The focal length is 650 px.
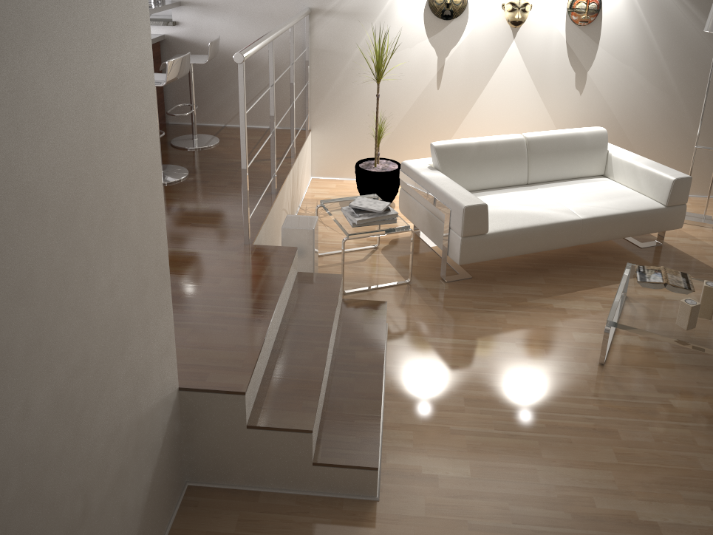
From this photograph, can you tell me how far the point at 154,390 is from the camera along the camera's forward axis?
2228mm

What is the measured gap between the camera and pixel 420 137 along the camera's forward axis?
18.2 feet

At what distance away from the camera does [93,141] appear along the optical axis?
160 cm

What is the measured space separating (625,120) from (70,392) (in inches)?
196

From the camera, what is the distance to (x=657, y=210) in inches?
172

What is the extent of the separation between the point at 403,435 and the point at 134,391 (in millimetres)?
1311

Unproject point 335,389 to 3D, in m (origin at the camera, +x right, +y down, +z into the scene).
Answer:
(-0.10, 0.53, 2.98)

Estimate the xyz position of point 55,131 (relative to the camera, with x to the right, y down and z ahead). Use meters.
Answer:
(-0.68, -0.30, 1.42)

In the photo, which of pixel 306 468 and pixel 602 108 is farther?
pixel 602 108

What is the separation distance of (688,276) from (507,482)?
177 cm

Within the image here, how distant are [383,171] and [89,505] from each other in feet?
11.9

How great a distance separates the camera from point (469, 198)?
388 centimetres

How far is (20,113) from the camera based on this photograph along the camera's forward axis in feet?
4.18

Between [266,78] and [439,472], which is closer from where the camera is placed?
[439,472]

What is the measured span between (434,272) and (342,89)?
78.6 inches

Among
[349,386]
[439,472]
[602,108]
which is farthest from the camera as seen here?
[602,108]

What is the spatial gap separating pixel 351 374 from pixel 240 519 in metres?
0.79

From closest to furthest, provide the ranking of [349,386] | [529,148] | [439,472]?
[439,472] < [349,386] < [529,148]

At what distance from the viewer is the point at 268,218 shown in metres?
3.96

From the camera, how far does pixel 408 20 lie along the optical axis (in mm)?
5071

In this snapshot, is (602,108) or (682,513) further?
(602,108)

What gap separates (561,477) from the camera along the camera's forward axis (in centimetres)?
278

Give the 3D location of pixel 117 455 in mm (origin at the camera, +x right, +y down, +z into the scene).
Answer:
(-693, 535, 1975)
